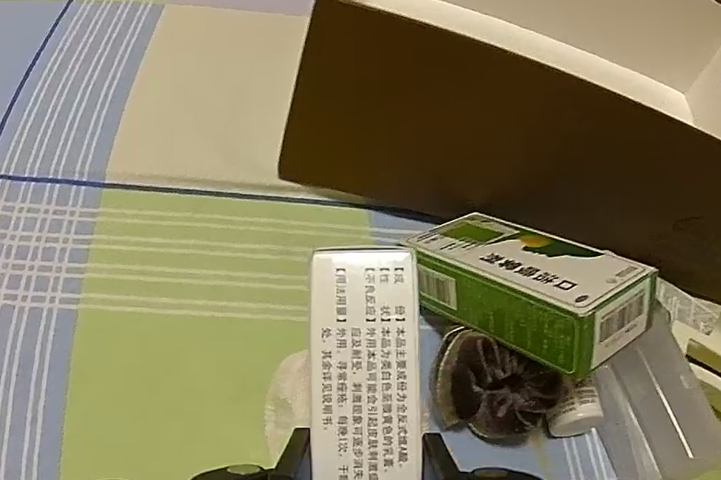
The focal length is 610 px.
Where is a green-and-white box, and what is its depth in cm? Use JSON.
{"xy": [531, 291], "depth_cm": 23.6}
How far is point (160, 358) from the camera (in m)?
0.259
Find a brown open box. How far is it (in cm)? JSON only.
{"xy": [551, 107], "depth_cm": 26.2}
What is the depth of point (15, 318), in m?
0.248
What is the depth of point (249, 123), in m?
0.345
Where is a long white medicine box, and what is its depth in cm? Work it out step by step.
Position in the image: (361, 401)
Edge pixels: (310, 430), (422, 429)
Span in pixels = √((422 - 310)² + (430 - 429)²) = 112 px
True span ≈ 2.4 cm
Depth = focal length × true span / span in pixels = 610 × 2.4 / 112 = 13.1 cm
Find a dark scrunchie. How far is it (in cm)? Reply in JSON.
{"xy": [494, 385], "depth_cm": 26.4}
